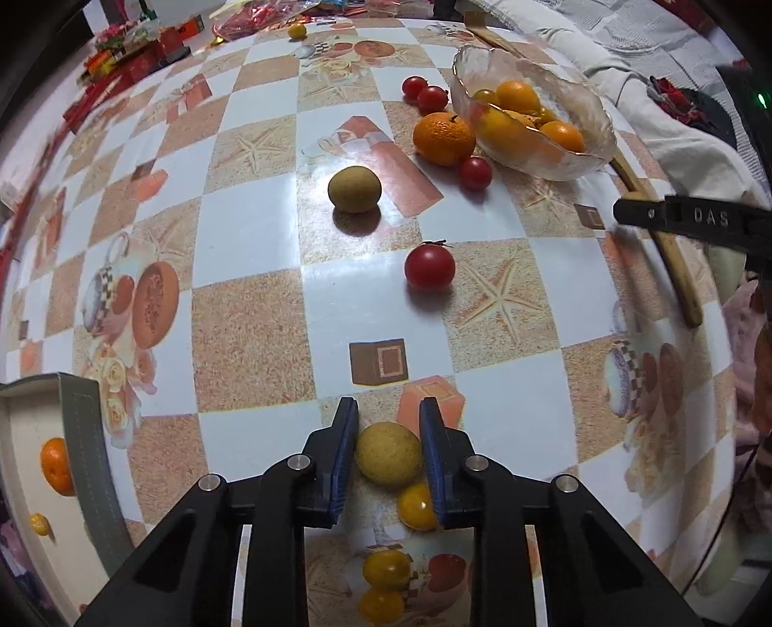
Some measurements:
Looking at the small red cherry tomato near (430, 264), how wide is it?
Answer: 2.3 centimetres
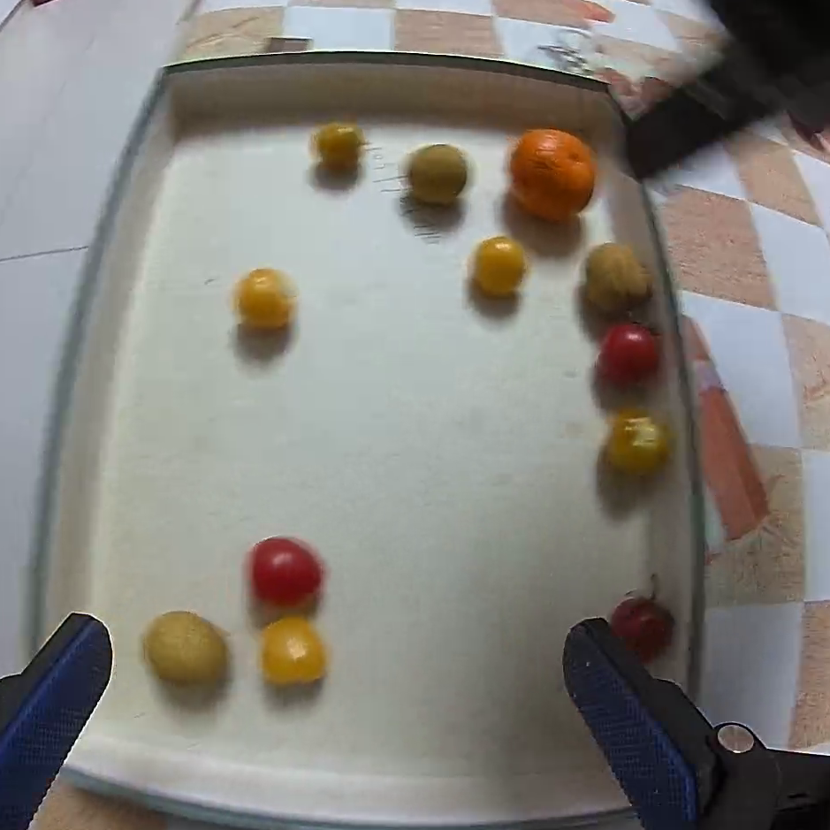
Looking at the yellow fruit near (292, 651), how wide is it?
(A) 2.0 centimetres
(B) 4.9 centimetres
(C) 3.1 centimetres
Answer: A
